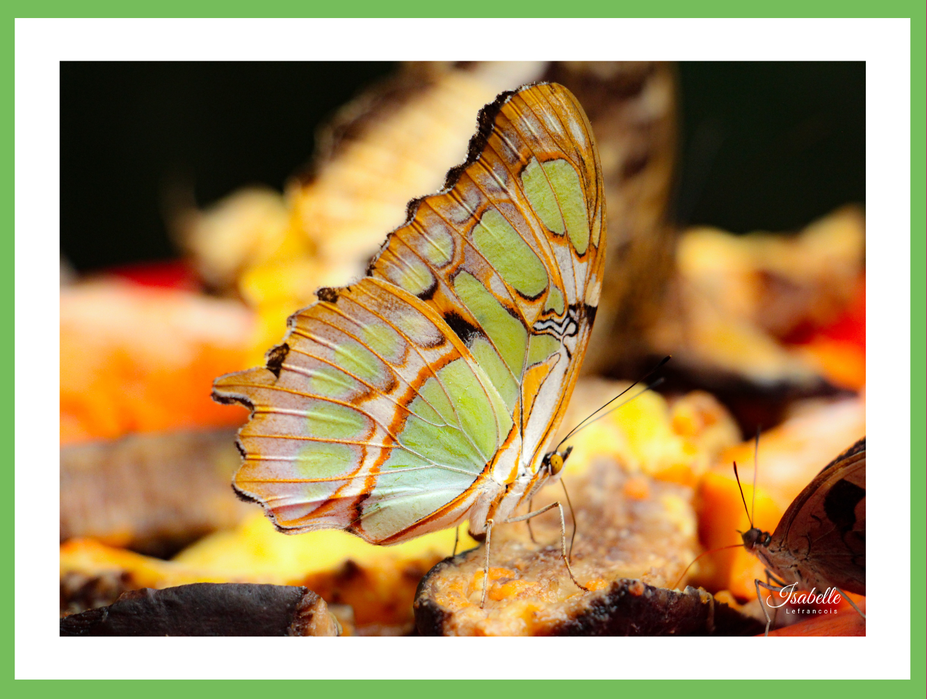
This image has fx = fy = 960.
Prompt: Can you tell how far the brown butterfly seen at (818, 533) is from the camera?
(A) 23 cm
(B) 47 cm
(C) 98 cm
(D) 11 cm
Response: (D)

